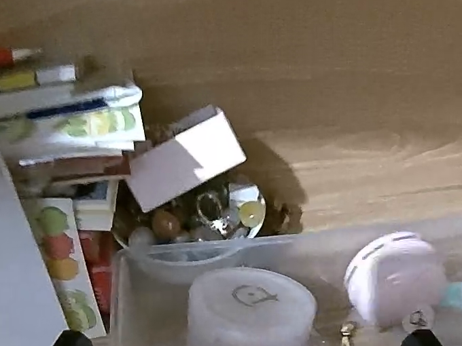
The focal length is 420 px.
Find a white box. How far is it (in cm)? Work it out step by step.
Location: (187, 159)
Edges: (127, 184), (233, 130)
Apparent span = sqrt((233 - 127)^2 + (184 - 130)^2) = 119 px
Real span: about 7.1 cm
Depth = focal length * real span / apparent span = 420 * 7.1 / 119 = 25.1 cm
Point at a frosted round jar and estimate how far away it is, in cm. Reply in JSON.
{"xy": [252, 312], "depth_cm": 19.6}
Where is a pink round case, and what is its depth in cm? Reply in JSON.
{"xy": [395, 278], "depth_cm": 22.8}
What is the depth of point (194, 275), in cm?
24.1
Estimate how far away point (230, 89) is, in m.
0.298
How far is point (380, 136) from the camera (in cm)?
35.6
